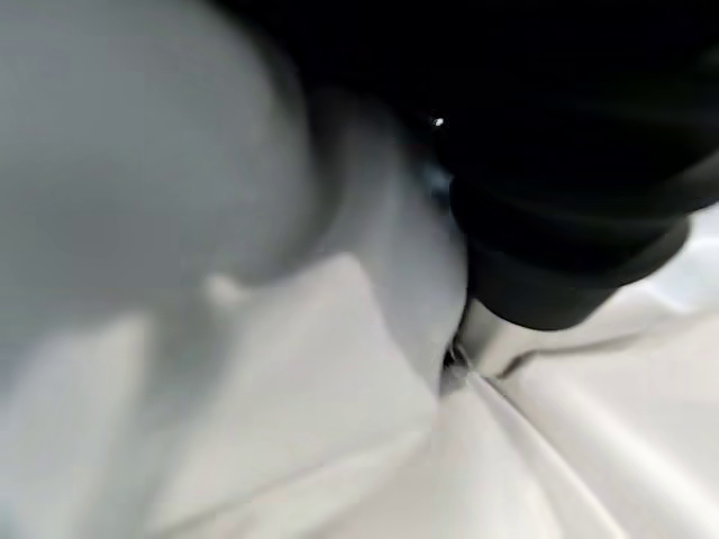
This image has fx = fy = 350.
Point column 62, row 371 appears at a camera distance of 2.4 inches.
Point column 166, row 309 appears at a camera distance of 2.8 inches.
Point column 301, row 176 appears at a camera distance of 3.1 inches.
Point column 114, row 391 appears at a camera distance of 2.6 inches.
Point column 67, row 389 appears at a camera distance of 2.5 inches.
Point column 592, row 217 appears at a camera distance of 2.7 inches.
